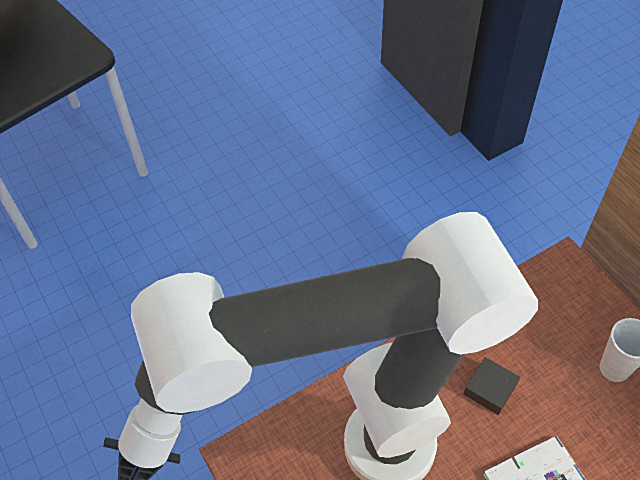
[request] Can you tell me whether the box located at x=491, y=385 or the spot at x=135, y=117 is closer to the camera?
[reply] The box located at x=491, y=385.
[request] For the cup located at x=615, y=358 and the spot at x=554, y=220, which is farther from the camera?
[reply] The spot at x=554, y=220.
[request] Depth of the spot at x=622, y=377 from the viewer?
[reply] 125 cm.
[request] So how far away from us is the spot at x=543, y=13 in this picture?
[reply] 197 cm.
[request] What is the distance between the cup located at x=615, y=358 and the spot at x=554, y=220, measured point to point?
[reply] 110 cm.
